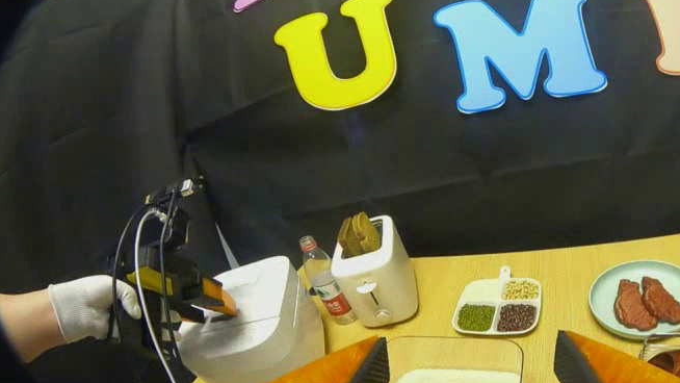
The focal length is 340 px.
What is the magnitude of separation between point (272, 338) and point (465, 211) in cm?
55.8

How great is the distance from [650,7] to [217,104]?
1184 mm

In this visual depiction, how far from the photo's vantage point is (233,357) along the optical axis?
0.43 meters

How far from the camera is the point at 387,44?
2.289ft

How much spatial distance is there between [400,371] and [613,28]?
34.48 inches

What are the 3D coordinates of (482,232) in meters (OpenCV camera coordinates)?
(0.350, 0.117, 0.768)

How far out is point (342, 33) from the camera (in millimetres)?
738

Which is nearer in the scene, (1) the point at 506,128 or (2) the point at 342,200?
(1) the point at 506,128

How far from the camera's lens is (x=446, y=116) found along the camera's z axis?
710 mm

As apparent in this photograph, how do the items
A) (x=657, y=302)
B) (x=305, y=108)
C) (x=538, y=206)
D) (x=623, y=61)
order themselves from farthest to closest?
(x=305, y=108), (x=538, y=206), (x=623, y=61), (x=657, y=302)

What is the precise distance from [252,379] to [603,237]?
82.9 cm

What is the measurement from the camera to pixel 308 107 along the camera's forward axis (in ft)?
2.76

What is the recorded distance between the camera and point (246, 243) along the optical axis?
1123mm

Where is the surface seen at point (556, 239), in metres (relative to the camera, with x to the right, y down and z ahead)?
(0.518, 0.137, 0.680)

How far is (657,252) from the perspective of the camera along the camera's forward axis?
16.75 inches

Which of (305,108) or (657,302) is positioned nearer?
(657,302)

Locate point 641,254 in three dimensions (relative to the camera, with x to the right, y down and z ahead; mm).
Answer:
(579, 147, 451)

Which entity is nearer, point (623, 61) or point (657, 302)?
point (657, 302)

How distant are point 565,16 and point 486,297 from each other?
2.290 ft

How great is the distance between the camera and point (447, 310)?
57.1 centimetres

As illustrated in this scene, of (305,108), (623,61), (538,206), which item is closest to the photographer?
(623,61)

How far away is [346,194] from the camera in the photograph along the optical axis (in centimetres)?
89.2

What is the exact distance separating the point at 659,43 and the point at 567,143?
0.36 meters
